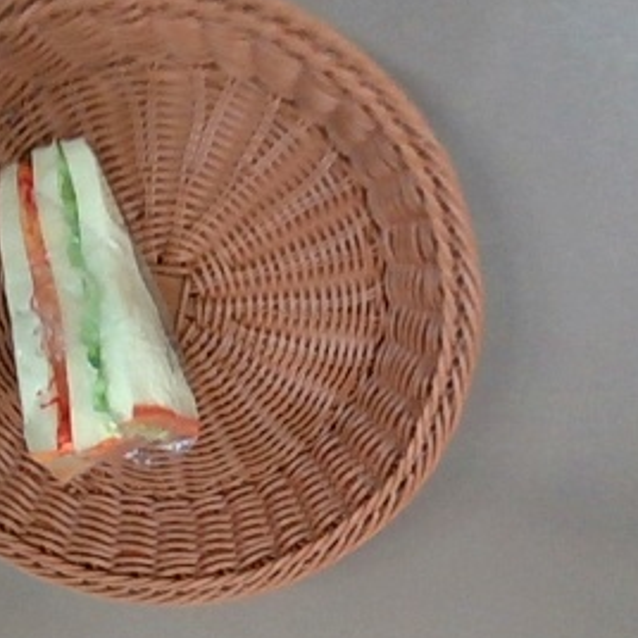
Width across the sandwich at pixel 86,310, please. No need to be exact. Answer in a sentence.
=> The sandwich at pixel 86,310 is roughly 6 cm across.
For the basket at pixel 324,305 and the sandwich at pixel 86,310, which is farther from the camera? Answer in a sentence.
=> Between the basket at pixel 324,305 and the sandwich at pixel 86,310, the object deeper in the scene is the basket.
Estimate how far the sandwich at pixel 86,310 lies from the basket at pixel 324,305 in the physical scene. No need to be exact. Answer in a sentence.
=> In the real scene, the basket at pixel 324,305 and the sandwich at pixel 86,310 are separated by 12 cm, point to point.
